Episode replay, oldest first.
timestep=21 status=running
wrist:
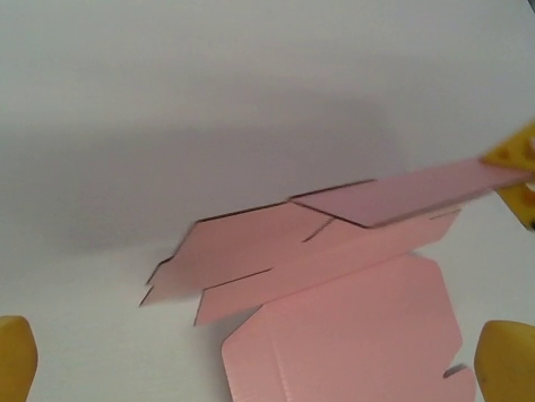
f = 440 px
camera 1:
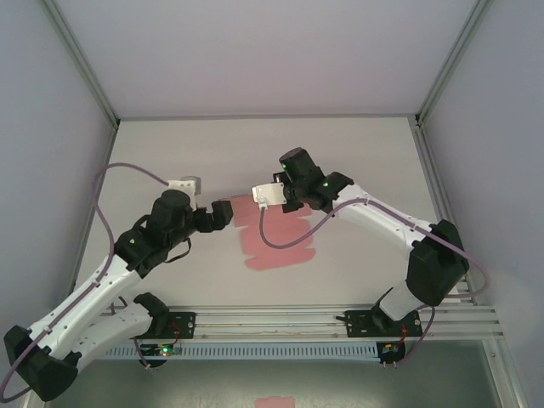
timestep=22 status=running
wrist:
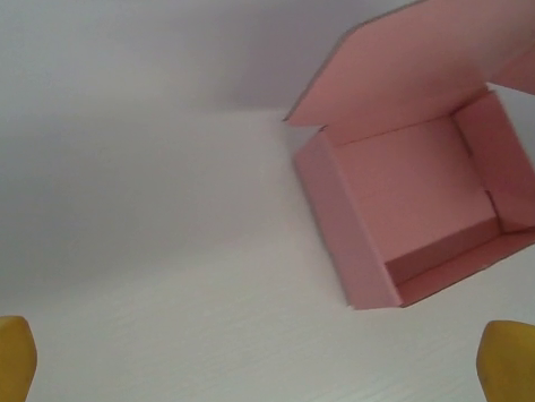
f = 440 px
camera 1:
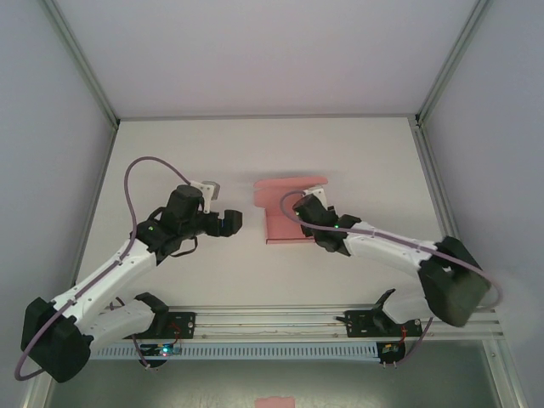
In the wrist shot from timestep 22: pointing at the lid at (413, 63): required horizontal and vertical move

right: 7.0 cm, up: 2.7 cm

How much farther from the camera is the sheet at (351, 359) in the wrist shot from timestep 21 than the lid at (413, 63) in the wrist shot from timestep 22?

10.8 cm

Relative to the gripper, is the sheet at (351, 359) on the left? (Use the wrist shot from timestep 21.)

no

